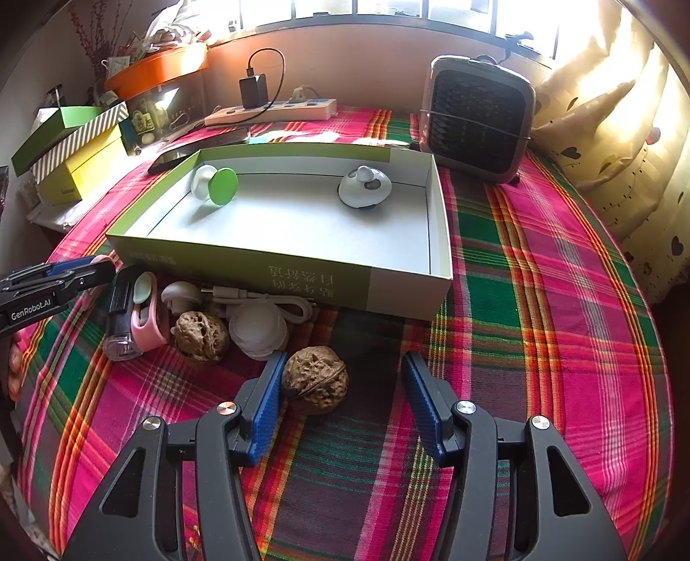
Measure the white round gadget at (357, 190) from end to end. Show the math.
True size ≈ 4.0 cm
Edge pixels: (341, 200), (386, 175)
Size in pixels = sqrt((386 - 341)^2 + (200 - 175)^2) = 51 px
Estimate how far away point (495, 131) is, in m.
0.193
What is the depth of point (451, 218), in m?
0.199
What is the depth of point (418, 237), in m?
0.178
